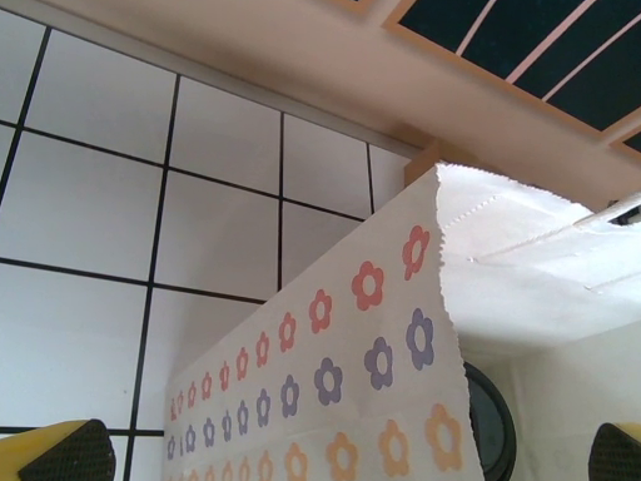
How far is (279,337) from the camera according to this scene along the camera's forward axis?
18.8cm

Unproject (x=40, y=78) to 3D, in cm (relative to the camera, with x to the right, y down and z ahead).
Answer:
(-20.7, -12.0, 38.0)

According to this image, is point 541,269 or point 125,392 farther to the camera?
point 125,392

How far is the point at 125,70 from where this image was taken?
42.0 centimetres

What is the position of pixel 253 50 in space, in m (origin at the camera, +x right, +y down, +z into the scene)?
(-0.062, -0.176, 0.472)

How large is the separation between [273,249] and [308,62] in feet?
0.636

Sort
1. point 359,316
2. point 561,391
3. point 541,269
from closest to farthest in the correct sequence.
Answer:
point 359,316, point 541,269, point 561,391

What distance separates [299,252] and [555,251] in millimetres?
266

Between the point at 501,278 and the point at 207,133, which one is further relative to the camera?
the point at 207,133

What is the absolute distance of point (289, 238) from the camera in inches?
16.93

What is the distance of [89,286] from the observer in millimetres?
334

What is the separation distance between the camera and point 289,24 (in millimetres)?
448

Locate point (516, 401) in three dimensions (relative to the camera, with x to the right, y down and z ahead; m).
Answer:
(0.134, 0.110, 0.327)

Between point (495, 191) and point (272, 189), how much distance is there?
0.315 metres

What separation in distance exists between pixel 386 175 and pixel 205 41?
216 mm

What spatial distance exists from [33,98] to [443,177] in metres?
0.348

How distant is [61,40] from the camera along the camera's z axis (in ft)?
1.320

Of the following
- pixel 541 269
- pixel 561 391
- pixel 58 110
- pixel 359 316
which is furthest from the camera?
pixel 58 110

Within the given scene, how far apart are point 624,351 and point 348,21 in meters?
0.346

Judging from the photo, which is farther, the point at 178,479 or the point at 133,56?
the point at 133,56

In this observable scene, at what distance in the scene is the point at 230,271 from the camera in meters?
0.389

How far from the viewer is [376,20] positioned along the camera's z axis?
447mm

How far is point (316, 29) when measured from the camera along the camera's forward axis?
0.454m
